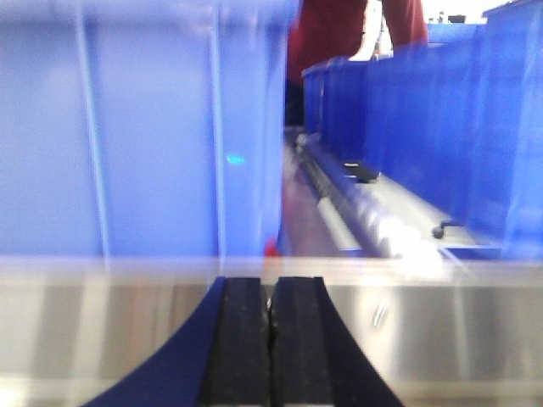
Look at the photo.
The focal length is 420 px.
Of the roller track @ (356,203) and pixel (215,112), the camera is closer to pixel (215,112).
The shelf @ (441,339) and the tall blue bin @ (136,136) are 21.3 cm apart.
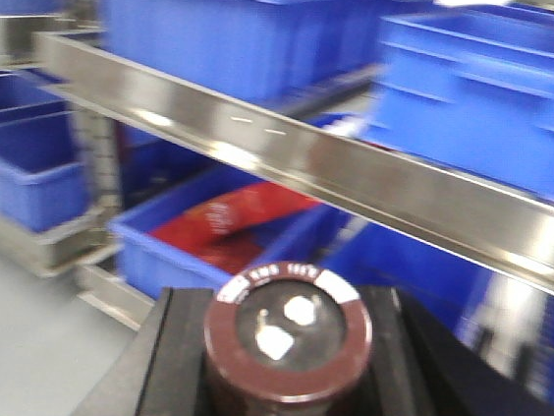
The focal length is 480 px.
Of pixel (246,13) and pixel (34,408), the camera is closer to pixel (246,13).
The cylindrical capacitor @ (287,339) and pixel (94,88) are 91.2 cm apart.
